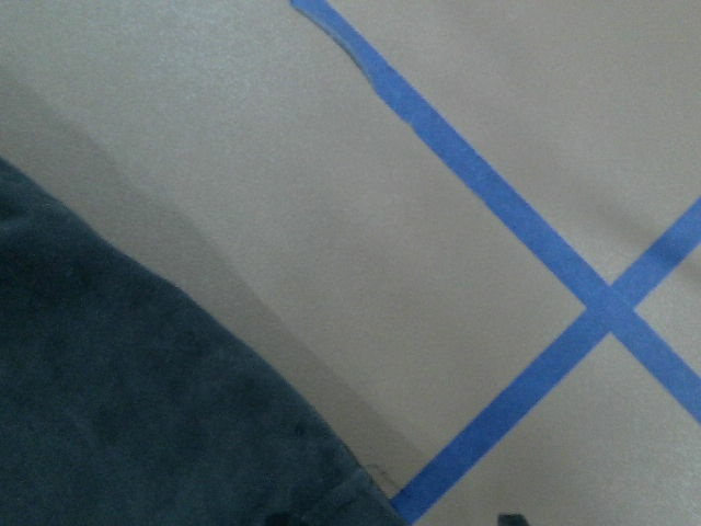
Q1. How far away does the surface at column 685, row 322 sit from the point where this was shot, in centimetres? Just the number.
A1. 16

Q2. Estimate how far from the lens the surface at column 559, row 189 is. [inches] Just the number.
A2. 6

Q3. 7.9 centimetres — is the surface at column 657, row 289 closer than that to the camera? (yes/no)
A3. no

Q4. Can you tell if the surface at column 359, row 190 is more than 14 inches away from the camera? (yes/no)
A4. no

